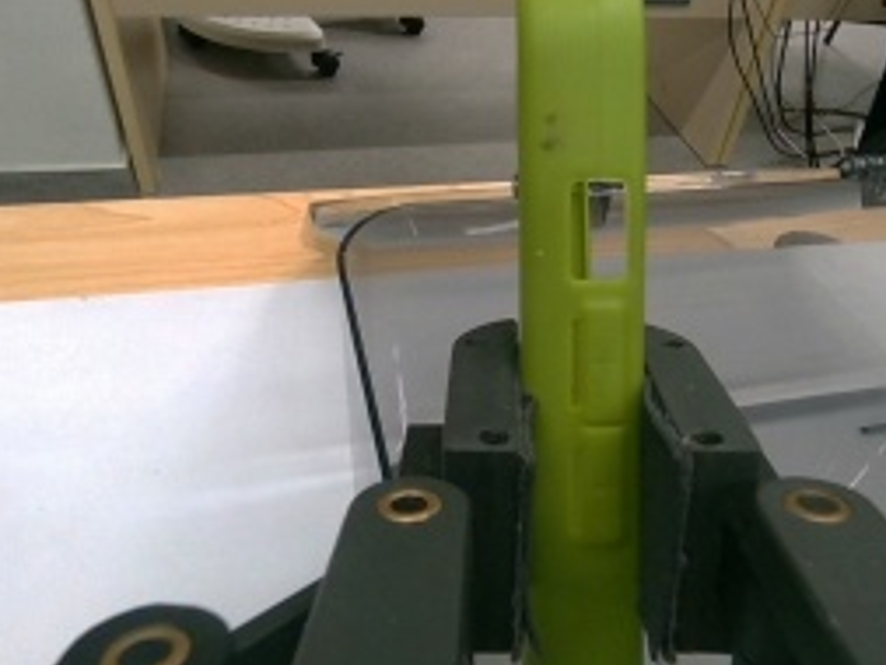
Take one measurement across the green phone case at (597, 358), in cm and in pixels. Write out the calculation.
Physical size ≈ 1.5 cm
Edges: (519, 359), (642, 358)
Size in pixels = √((642 - 519)² + (359 - 358)²) = 123 px
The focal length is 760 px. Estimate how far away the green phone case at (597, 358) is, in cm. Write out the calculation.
Distance from the camera = focal length × physical size / size in pixels = 760 × 1.5 / 123 = 9.3 cm
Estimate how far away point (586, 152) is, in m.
0.089
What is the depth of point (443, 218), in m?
0.188
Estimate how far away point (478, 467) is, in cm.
7.9
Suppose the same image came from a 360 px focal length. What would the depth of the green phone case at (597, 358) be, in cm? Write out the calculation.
Distance from the camera = focal length × physical size / size in pixels = 360 × 1.5 / 123 = 4.4 cm
